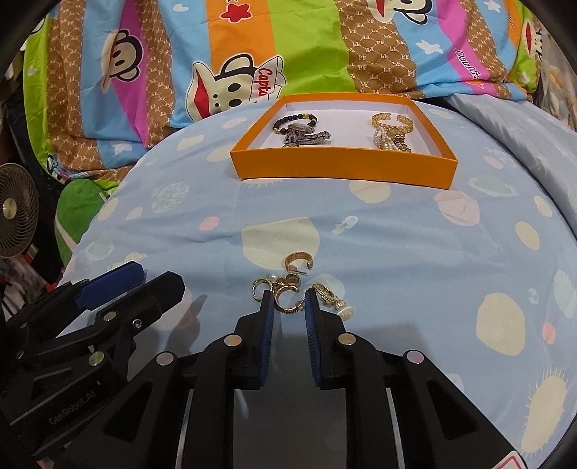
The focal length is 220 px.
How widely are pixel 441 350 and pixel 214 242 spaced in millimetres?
169

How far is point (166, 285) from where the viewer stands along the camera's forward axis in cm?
10.2

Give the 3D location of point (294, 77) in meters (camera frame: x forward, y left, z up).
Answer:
(0.361, -0.008, 0.334)

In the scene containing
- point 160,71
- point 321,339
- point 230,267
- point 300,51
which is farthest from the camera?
point 160,71

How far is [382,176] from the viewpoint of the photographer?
0.572ft

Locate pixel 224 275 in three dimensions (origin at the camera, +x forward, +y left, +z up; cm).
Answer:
(14.5, 4.5, -2.2)

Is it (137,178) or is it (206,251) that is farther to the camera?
(137,178)

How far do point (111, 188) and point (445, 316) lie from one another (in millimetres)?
644

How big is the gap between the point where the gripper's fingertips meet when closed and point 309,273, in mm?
22

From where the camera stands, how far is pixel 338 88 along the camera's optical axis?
0.345 meters

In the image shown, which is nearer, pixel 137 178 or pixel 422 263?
pixel 422 263

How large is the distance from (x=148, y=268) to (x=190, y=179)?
4.75 inches

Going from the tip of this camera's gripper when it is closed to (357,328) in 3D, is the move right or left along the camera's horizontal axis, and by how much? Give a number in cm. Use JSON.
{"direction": "right", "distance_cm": 3.5}

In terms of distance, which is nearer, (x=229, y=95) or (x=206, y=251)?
(x=206, y=251)

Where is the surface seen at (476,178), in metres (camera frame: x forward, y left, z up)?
(0.165, -0.195, 0.067)

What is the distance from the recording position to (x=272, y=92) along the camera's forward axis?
36.3 centimetres

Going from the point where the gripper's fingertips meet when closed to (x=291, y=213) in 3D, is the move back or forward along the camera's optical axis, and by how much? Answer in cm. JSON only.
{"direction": "forward", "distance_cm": 4.1}

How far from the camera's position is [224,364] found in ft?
0.211

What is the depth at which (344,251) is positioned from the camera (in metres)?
0.140

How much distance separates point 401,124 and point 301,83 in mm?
224

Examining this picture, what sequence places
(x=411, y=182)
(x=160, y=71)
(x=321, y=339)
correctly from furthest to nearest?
(x=160, y=71) → (x=411, y=182) → (x=321, y=339)

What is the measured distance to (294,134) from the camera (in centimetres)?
23.7

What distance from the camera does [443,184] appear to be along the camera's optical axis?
159 mm

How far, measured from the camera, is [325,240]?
0.148 metres

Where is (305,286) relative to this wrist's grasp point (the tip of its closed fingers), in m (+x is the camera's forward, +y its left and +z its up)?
(0.001, -0.008, 0.011)

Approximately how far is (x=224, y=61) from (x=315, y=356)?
499 millimetres

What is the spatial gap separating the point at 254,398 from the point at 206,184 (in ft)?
0.671
